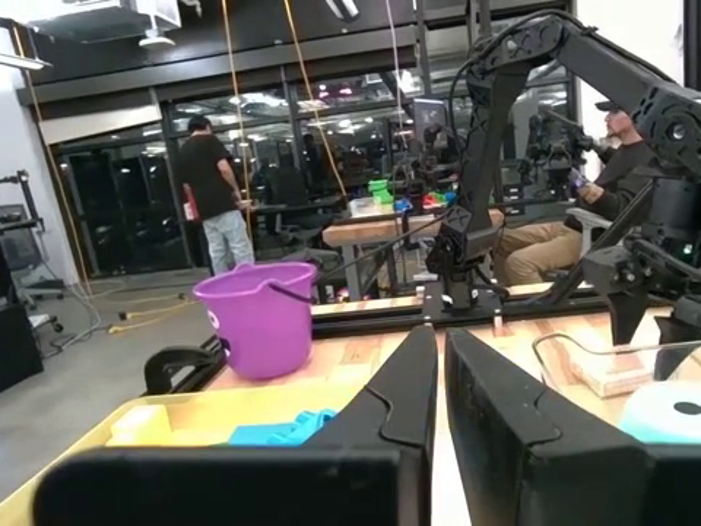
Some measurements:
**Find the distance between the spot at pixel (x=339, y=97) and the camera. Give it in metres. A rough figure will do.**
4.8

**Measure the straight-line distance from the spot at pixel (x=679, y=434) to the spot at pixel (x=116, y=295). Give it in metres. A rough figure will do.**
5.5

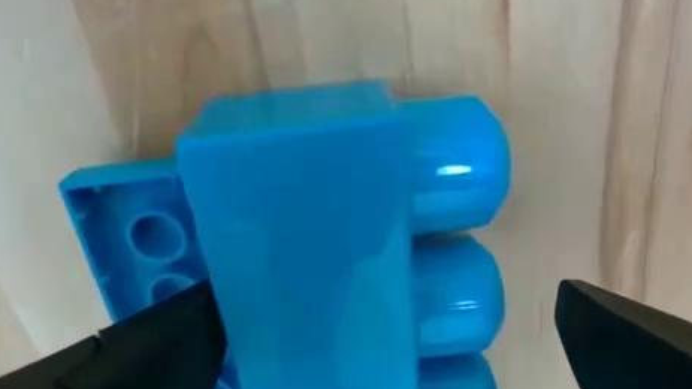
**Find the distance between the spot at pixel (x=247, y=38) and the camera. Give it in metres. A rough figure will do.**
0.1

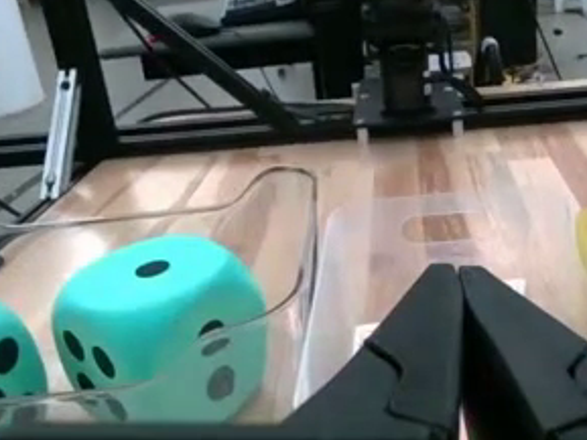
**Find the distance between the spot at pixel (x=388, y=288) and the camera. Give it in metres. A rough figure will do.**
0.5

